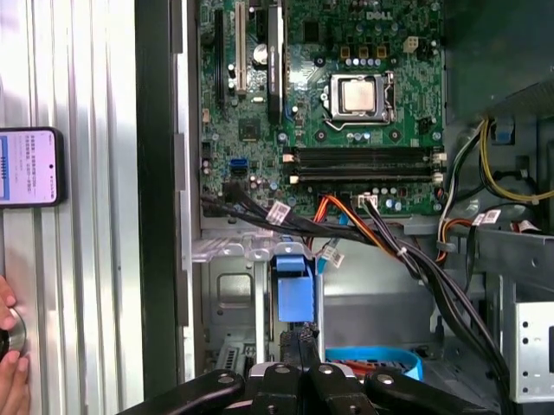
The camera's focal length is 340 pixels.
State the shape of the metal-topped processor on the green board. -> Roughly square
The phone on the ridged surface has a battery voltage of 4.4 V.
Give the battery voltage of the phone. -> 4.4 V
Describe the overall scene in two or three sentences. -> An open computer case shows a green circuit board with a processor, black slots and bundles of coloured cables. Black gripper parts reach in from the bottom edge, near a blue piece inside the case. On the left, a phone with a lit screen lies on a ridged metallic surface, and someone's fingers are visible below it.
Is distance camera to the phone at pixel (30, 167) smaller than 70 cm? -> yes
